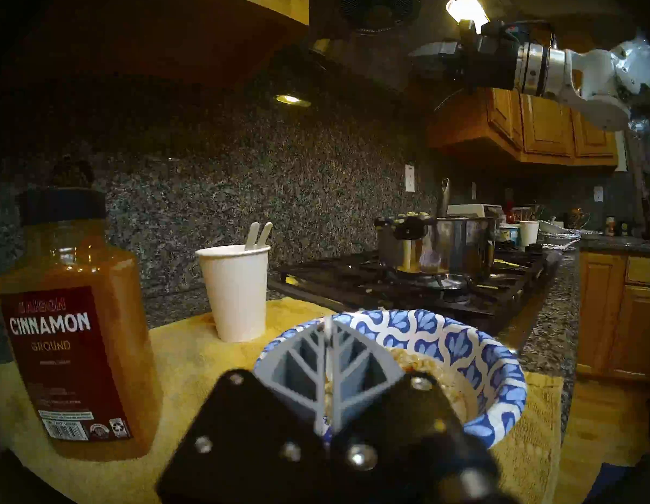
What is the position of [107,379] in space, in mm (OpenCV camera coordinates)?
(-118, 68, 120)

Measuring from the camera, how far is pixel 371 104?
0.91m

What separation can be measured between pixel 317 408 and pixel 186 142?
60.9 cm

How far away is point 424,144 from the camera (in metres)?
1.17

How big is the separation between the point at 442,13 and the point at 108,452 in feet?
3.16

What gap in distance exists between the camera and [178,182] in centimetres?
52.5

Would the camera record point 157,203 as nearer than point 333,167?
Yes

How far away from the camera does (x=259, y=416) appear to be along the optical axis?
6.4 cm

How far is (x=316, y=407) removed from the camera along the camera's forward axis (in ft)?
0.23

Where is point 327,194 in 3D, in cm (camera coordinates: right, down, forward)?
(0.9, -17.7, 80.0)

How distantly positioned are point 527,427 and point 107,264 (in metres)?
0.27

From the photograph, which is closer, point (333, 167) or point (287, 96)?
point (287, 96)

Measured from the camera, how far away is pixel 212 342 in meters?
0.29

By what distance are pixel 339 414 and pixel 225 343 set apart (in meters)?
0.26

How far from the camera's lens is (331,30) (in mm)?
637

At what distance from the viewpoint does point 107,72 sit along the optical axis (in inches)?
15.84

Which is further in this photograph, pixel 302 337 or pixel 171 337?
pixel 171 337

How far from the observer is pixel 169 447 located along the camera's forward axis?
14.1 cm

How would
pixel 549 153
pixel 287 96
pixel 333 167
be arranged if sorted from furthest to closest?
pixel 549 153, pixel 333 167, pixel 287 96

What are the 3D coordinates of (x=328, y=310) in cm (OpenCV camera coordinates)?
(0.6, 8.8, 38.7)

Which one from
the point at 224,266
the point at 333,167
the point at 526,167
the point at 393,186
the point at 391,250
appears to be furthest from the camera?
the point at 526,167

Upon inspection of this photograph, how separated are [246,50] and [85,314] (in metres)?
0.52

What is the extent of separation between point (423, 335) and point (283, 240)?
527 mm
